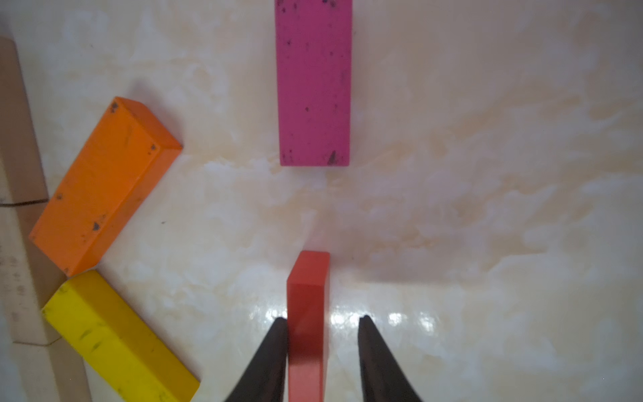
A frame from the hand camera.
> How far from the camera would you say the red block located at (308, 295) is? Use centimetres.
8.5 centimetres.
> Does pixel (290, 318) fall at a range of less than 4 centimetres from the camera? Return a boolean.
False
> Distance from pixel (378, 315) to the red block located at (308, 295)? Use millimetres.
51 millimetres.
